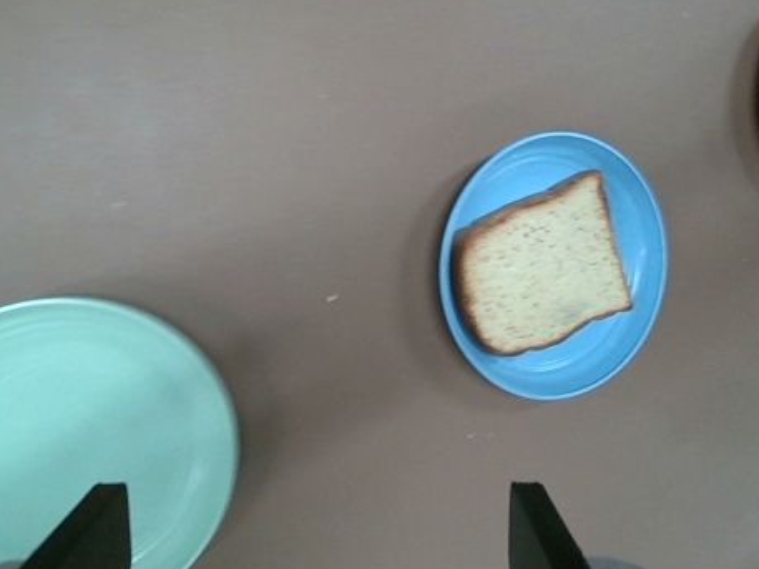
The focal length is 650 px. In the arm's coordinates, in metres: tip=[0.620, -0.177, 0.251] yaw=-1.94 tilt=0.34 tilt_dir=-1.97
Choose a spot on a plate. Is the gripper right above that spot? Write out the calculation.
Plate: at (557, 165)
Spot straight below the gripper: (208, 314)
Offset right in the image ≈ 0.262 m
Offset up in the image ≈ 0.093 m
Image right, in the arm's axes = (cos(yaw), sin(yaw)) = (cos(-1.94), sin(-1.94)) = (-0.361, -0.933)
Image up, in the arm's axes = (-sin(yaw), cos(yaw)) = (0.933, -0.361)
Move = offset right · image right + offset up · image up = 0.262 · (-0.361, -0.933) + 0.093 · (0.933, -0.361) = (-0.008, -0.278) m
Goal = tip + move = (0.620, -0.177) + (-0.008, -0.278) = (0.612, -0.455) m
Distance to move = √((-0.008)² + (-0.278)²) = 0.278 m
Lined up (within 0.02 m)? 0.278 ≥ 0.02, so no
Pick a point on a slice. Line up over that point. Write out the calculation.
Slice: at (543, 267)
Spot straight below the gripper: (208, 314)
Offset right in the image ≈ 0.236 m
Offset up in the image ≈ 0.019 m
Image right, in the arm's axes = (cos(yaw), sin(yaw)) = (cos(-1.94), sin(-1.94)) = (-0.361, -0.933)
Image up, in the arm's axes = (-sin(yaw), cos(yaw)) = (0.933, -0.361)
Move = offset right · image right + offset up · image up = 0.236 · (-0.361, -0.933) + 0.019 · (0.933, -0.361) = (-0.067, -0.227) m
Goal = tip + move = (0.620, -0.177) + (-0.067, -0.227) = (0.553, -0.404) m
Distance to move = √((-0.067)² + (-0.227)²) = 0.237 m
Lined up already (within 0.02 m)? 0.237 ≥ 0.02, so no
